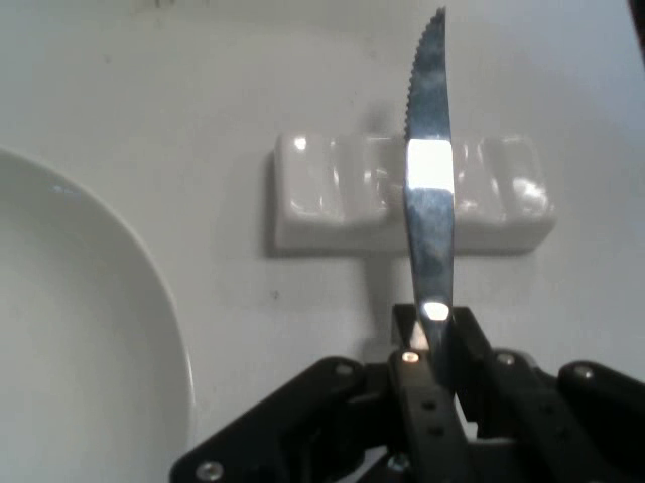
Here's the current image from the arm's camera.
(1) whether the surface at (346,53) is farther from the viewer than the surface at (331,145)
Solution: Yes.
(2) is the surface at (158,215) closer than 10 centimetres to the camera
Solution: No.
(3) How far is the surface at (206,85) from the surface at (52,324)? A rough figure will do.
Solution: 12 centimetres.
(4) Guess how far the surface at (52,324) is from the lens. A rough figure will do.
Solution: 21 centimetres.
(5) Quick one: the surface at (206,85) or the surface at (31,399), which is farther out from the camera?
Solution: The surface at (206,85).
